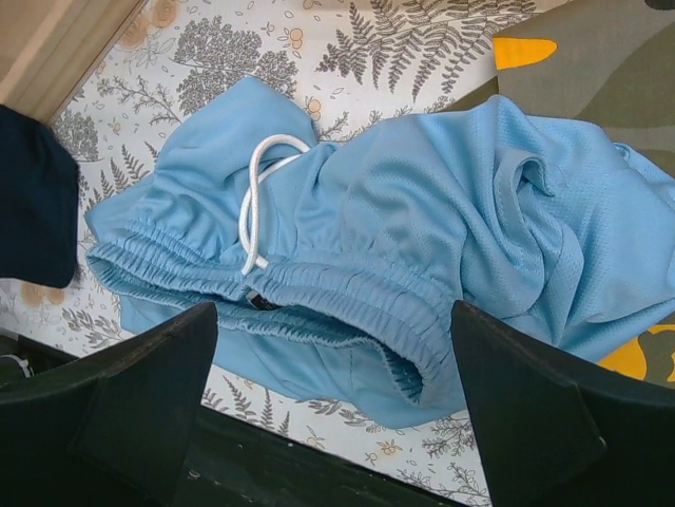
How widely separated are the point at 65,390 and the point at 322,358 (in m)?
0.240

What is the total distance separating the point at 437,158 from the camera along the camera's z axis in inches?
8.08

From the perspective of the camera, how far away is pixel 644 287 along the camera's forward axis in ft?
0.601

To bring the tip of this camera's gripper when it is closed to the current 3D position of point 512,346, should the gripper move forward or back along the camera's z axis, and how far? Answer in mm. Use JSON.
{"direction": "back", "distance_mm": 51}

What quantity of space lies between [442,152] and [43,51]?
375mm

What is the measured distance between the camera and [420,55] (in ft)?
0.951

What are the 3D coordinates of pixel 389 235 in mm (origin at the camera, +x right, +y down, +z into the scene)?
(27, -12, 216)

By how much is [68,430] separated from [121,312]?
376mm

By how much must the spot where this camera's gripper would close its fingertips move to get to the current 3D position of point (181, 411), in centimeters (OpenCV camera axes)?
(-4.2, 2.3, -3.5)

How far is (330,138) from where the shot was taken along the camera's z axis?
1.042ft

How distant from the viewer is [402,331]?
0.622 feet

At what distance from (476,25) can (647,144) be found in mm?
134

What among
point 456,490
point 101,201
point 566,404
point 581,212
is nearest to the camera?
point 566,404

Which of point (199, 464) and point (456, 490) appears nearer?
point (456, 490)

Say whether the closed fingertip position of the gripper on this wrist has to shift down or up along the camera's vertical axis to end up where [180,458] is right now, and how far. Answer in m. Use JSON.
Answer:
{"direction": "down", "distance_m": 0.037}

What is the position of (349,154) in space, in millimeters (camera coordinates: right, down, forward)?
(7, -63, 254)

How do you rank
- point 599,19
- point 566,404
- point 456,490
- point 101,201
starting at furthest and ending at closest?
point 101,201 → point 456,490 → point 599,19 → point 566,404

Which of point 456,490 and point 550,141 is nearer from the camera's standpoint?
point 550,141

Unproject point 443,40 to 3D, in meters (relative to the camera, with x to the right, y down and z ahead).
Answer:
(0.073, -0.150, 0.284)

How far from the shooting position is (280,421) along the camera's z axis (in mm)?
347

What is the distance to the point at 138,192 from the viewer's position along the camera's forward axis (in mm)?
373

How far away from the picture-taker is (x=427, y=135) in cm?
21.8

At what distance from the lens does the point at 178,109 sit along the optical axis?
0.372 m

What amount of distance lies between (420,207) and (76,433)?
0.169 meters

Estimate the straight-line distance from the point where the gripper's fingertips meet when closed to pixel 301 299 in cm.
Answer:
8.1

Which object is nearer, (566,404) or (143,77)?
(566,404)
